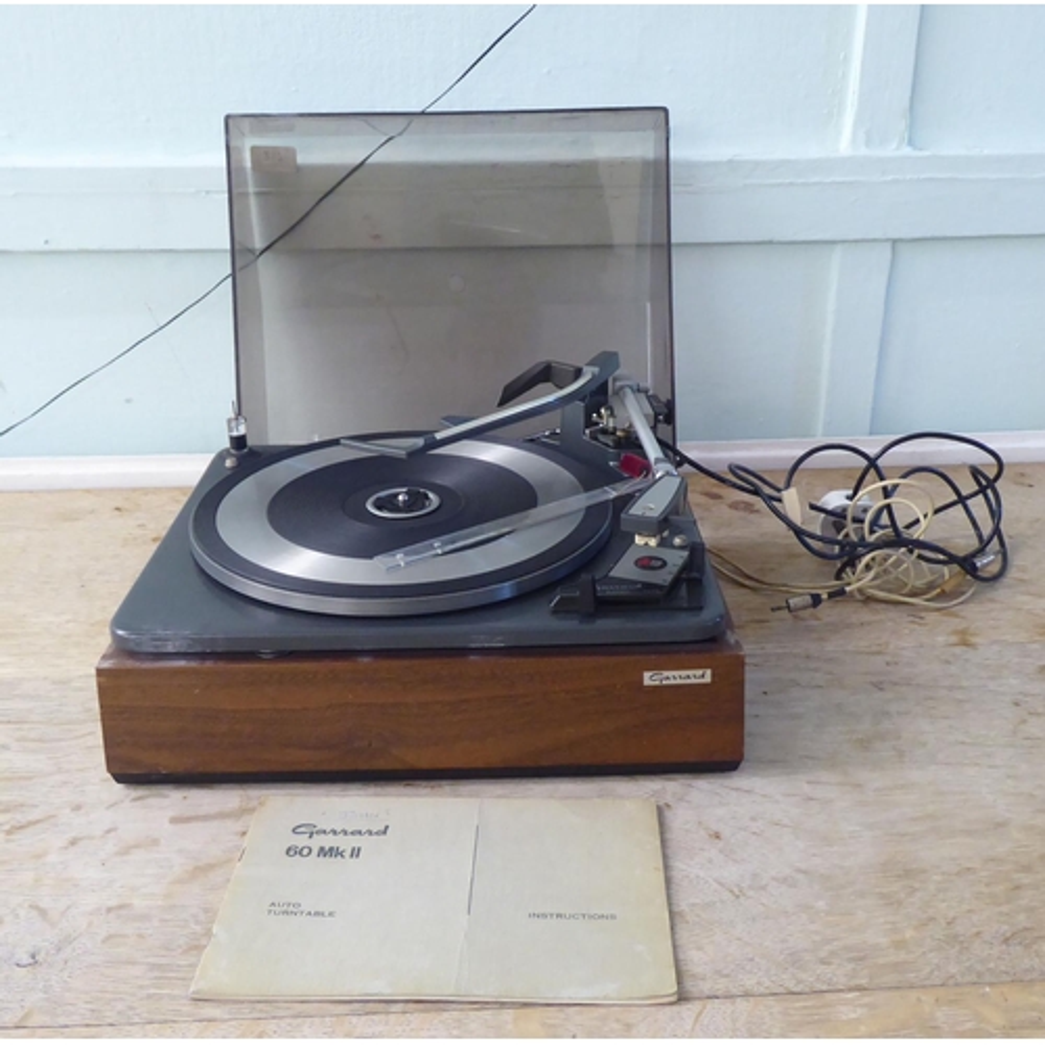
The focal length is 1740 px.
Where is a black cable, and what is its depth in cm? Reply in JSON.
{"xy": [891, 527], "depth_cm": 129.8}
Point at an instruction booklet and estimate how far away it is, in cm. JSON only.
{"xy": [446, 901], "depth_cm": 99.4}
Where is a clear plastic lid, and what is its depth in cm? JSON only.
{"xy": [439, 260], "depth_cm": 139.6}
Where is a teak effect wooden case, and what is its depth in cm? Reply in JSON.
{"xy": [419, 713], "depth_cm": 105.0}
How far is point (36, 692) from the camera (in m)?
1.173
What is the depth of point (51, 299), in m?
1.438
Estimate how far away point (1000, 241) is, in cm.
145.5
